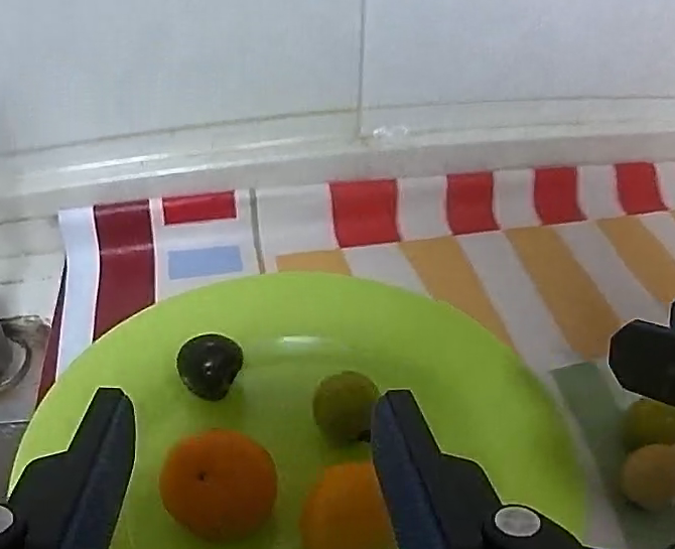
Operator: Estimate the camera's range to pixel (x=509, y=466).
1) 0.233 meters
2) 0.500 meters
Robot: 1
Operator: is pixel (x=580, y=19) nearer to camera compared to pixel (x=511, y=386)
1) Yes
2) No
Robot: 2
Operator: Which one is closer to the lens, pixel (x=431, y=269) or pixel (x=406, y=335), in this image?
1) pixel (x=431, y=269)
2) pixel (x=406, y=335)
Robot: 2
Operator: What depth would a depth sensor at the camera report for pixel (x=320, y=127)?
1) 0.736 meters
2) 0.351 meters
Robot: 2
Operator: Distance of pixel (x=122, y=379) from the lens?
1) 0.251 meters
2) 0.760 meters
3) 0.437 meters
Robot: 1
Operator: Could you tell me how far apart pixel (x=122, y=379) and pixel (x=431, y=269) really are?
1) 0.176 meters
2) 0.116 meters
3) 0.268 meters
4) 0.076 meters
Robot: 1
Operator: How much is the distance from pixel (x=580, y=19) to pixel (x=320, y=127)?
1) 0.181 meters
2) 0.042 meters
3) 0.087 meters
Robot: 1
